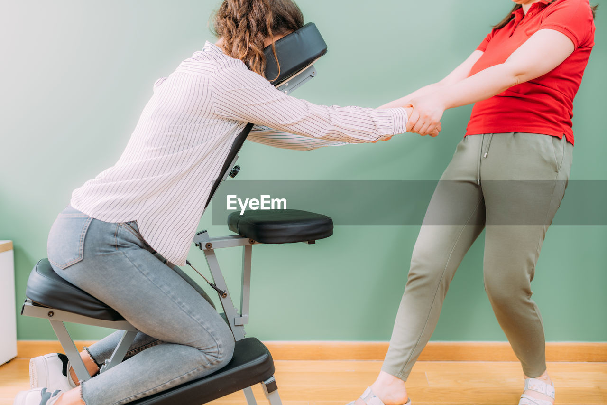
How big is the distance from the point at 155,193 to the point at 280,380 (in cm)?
98

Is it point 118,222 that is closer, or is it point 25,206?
point 118,222

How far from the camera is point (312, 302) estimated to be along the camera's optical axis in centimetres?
172

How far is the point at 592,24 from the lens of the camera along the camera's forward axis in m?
1.10

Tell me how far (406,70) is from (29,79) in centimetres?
148

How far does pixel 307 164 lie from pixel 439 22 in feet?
2.40

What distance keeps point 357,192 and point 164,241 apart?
913 millimetres

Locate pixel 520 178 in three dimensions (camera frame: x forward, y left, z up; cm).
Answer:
(115, -60, 7)

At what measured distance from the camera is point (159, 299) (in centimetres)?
91

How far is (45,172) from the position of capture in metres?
1.68

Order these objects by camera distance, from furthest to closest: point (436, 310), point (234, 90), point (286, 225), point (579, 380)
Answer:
point (579, 380) → point (436, 310) → point (286, 225) → point (234, 90)

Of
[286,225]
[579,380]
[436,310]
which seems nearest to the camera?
[286,225]

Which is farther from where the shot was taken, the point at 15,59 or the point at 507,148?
the point at 15,59

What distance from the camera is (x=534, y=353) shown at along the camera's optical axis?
4.17ft

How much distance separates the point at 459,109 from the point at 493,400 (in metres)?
1.05

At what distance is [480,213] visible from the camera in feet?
4.17

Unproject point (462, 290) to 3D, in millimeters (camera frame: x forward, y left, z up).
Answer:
(1694, -647, -360)

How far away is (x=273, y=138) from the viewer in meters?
1.22

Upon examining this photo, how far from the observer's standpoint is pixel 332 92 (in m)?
1.62

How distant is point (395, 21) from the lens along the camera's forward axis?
5.16 ft

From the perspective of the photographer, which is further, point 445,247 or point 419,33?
point 419,33

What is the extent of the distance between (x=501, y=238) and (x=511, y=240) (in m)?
0.03

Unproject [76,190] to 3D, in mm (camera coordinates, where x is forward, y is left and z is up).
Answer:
(977, 534, 28)
